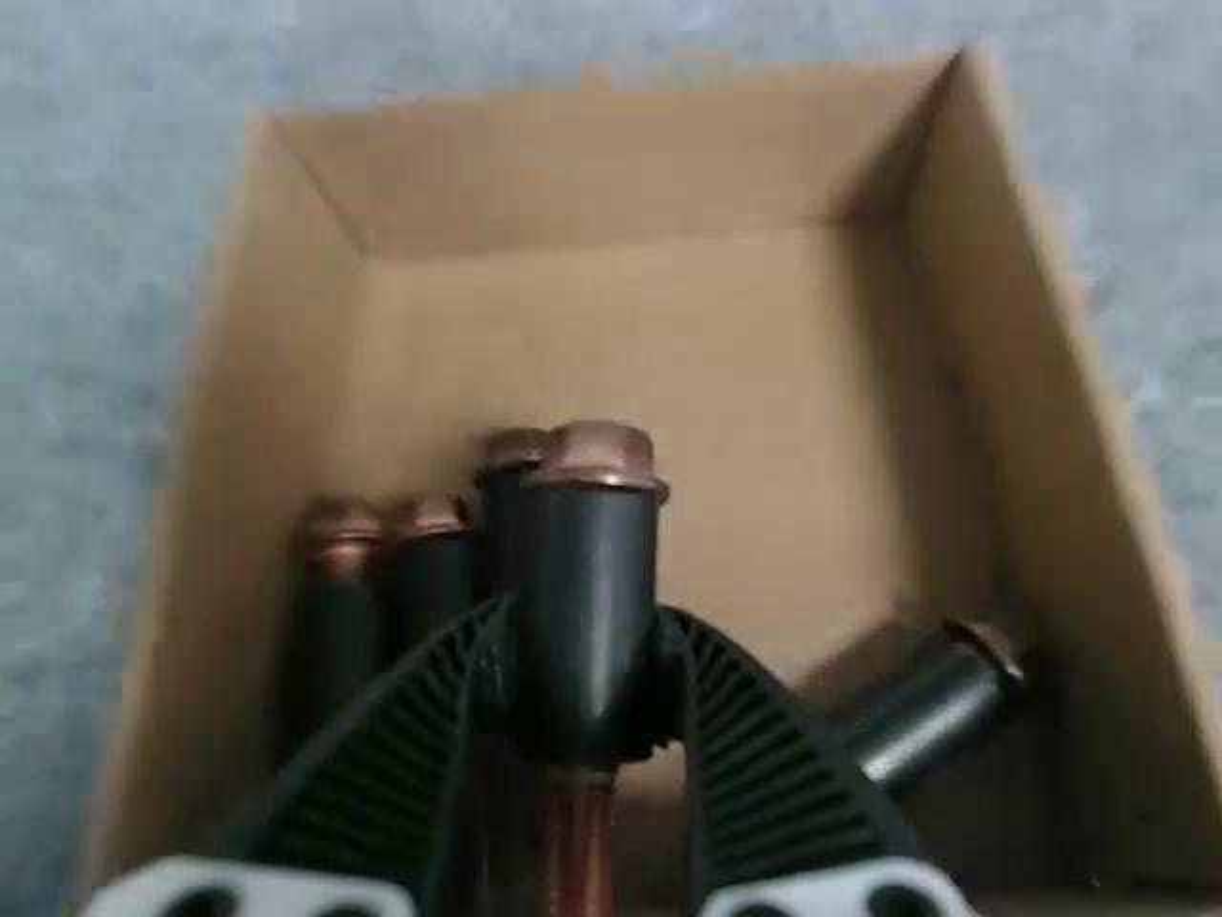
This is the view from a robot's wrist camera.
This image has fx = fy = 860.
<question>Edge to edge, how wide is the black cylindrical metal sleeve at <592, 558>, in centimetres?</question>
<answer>2 centimetres</answer>
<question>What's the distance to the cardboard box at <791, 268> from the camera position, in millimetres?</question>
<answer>217 millimetres</answer>
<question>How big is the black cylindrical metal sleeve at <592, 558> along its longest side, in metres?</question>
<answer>0.04 metres</answer>
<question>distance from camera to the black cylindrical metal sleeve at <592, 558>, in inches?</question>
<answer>5 inches</answer>
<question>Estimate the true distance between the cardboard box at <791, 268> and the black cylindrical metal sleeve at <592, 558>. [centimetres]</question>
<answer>13 centimetres</answer>
